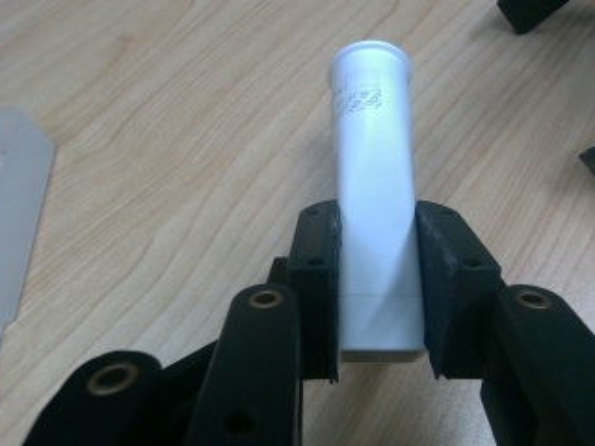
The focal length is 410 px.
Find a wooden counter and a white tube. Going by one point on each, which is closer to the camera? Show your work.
Wooden counter: at (175, 140), depth: about 15.9 cm
White tube: at (372, 186), depth: about 9.2 cm
Depths: 9.2 < 15.9
Answer: white tube
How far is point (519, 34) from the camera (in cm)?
17.8
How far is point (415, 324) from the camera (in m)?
0.086
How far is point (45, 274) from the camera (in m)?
0.134
